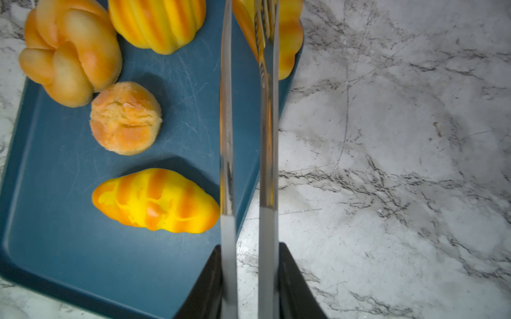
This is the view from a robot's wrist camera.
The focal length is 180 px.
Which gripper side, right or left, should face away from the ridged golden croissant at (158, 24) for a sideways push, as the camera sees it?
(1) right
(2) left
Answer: 1
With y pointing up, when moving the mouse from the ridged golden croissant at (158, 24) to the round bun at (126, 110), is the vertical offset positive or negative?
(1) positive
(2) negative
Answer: 2
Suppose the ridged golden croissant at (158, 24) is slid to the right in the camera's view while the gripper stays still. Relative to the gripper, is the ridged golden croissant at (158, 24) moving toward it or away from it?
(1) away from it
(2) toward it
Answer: 2
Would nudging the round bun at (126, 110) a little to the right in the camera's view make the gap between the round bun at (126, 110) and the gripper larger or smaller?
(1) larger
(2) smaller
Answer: 2
